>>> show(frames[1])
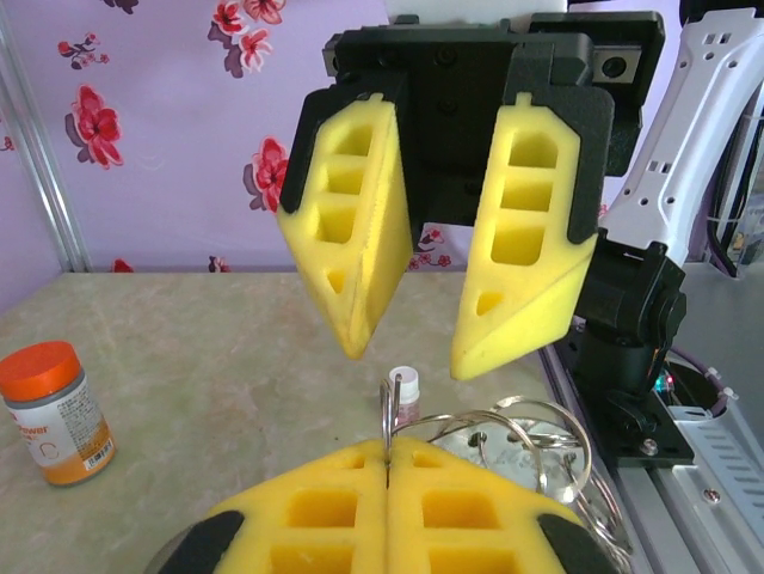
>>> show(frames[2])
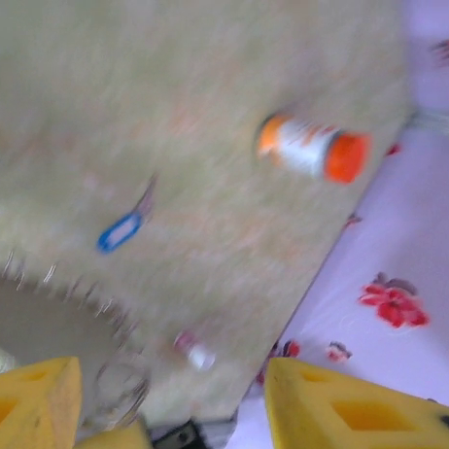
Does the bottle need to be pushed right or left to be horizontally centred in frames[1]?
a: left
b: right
b
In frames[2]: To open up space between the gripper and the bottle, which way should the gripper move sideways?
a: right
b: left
b
